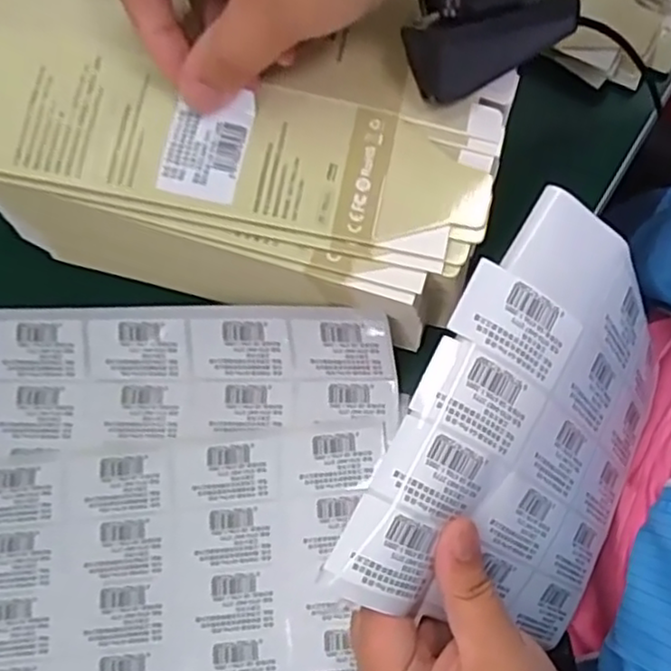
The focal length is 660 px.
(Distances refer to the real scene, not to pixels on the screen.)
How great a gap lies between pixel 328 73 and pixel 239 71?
45 millimetres

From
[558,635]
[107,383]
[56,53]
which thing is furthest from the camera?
[107,383]

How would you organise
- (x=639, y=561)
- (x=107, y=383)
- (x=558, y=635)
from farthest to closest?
(x=107, y=383) > (x=558, y=635) > (x=639, y=561)

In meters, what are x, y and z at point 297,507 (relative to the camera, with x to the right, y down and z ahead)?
(-0.016, 0.089, 0.335)

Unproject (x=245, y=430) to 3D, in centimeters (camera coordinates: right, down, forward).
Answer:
(-4.1, 5.2, 35.4)

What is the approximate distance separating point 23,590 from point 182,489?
86 mm

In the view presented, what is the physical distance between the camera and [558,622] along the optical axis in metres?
0.29

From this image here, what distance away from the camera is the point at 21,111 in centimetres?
31.8

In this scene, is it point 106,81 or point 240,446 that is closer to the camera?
point 106,81

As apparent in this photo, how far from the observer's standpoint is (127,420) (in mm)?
371

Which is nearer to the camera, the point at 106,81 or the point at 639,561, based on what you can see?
the point at 639,561

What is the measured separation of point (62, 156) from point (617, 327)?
0.758ft

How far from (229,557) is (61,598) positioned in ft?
0.26

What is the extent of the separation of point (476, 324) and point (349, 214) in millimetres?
79

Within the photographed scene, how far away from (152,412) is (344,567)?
17.4 cm

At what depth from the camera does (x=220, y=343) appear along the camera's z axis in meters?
0.36

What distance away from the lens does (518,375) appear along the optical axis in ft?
0.79

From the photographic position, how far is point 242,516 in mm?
339

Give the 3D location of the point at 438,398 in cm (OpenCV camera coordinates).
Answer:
(3.8, 2.4, 23.7)

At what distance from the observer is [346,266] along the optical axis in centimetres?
28.9

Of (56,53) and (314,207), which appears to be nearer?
(314,207)

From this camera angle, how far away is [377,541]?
0.23 metres

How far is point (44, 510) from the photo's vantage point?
362 mm
